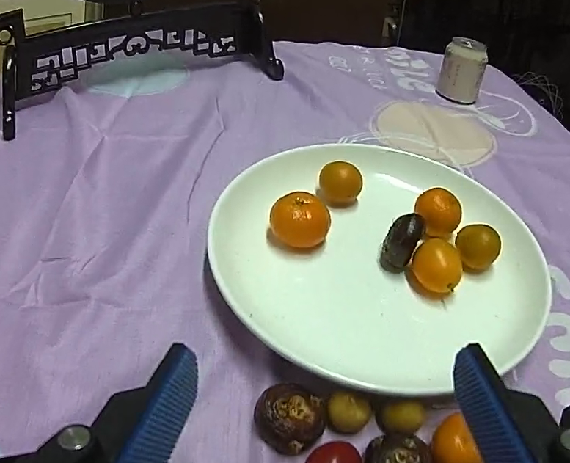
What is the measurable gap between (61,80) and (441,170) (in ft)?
1.61

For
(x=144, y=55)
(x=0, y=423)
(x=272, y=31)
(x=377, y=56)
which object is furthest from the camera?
(x=272, y=31)

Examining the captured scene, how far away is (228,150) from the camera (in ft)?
1.48

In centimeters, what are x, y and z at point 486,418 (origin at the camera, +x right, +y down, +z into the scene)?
(4.4, 4.2, 8.8)

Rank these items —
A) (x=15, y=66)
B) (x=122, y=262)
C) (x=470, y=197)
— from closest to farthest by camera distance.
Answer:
(x=122, y=262) < (x=470, y=197) < (x=15, y=66)

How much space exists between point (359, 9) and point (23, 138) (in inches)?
41.29

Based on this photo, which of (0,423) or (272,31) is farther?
(272,31)

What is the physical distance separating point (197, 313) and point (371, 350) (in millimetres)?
117

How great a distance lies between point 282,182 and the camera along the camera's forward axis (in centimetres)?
38.4

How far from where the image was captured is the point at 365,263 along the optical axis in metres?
0.34

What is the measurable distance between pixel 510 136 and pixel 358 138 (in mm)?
219

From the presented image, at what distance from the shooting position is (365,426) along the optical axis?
0.797 ft

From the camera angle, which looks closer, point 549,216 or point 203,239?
point 203,239

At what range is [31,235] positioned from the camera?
337 millimetres

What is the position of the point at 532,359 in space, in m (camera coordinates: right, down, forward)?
(0.176, 0.093, 0.280)

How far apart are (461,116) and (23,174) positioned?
545mm

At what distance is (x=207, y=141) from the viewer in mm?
456

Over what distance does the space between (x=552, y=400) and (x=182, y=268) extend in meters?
0.28

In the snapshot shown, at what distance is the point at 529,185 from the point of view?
451 millimetres

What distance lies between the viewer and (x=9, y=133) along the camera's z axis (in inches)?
18.18

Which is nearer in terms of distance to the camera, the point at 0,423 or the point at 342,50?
the point at 0,423

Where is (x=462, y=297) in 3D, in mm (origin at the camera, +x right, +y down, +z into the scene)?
(132, 50, 317)

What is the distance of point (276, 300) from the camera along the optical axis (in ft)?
0.99
